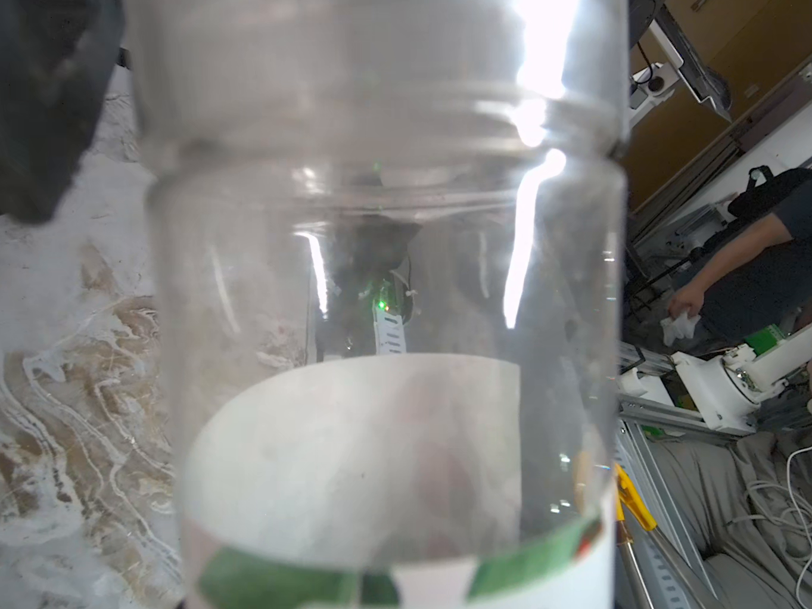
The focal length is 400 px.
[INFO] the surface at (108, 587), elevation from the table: 0 inches
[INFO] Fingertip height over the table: 11 inches
